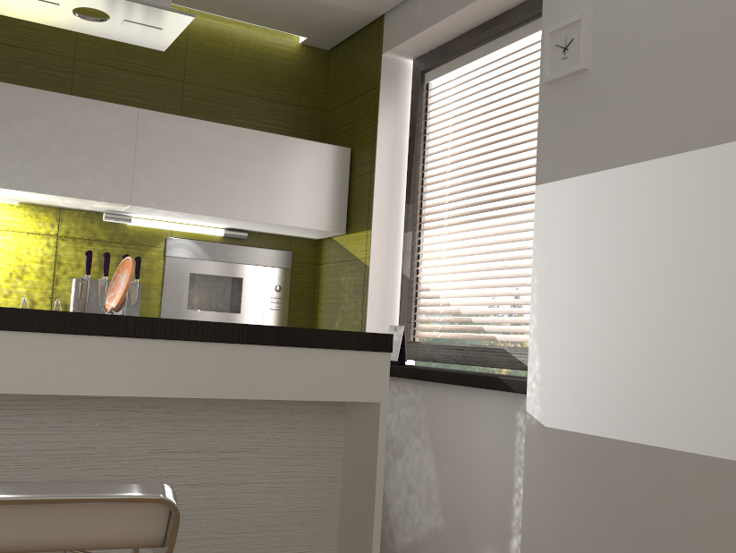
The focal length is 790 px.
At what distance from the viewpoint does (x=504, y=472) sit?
9.04 feet

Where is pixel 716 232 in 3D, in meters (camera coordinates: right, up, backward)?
(0.86, 0.11, -1.99)

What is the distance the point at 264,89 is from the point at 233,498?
8.04 ft

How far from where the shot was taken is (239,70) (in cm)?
402

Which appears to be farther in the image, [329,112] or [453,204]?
[453,204]

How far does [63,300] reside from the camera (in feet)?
11.6

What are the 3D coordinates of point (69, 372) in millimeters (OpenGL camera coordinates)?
(-702, -226, -1839)

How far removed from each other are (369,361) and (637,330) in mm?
730

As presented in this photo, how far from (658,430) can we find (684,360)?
0.20 metres

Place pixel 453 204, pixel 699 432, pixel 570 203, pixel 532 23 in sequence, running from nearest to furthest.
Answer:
pixel 699 432, pixel 570 203, pixel 532 23, pixel 453 204

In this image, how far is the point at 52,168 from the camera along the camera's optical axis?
10.6ft

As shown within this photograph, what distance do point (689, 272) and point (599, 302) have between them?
12.1 inches

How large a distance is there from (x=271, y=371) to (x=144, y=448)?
0.41m

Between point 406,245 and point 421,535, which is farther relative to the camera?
point 406,245

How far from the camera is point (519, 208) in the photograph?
1183 centimetres

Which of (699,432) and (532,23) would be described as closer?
(699,432)

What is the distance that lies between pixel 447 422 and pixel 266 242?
4.87 ft

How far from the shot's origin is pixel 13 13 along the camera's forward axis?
7.38 feet

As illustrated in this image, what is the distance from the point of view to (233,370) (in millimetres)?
2041

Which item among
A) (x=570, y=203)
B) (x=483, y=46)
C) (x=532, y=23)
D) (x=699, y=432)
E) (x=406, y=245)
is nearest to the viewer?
(x=699, y=432)

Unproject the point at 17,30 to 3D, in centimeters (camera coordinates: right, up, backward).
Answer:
(-158, 110, -350)

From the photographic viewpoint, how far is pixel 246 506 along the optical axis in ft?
7.40

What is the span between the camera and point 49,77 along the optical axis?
356 cm
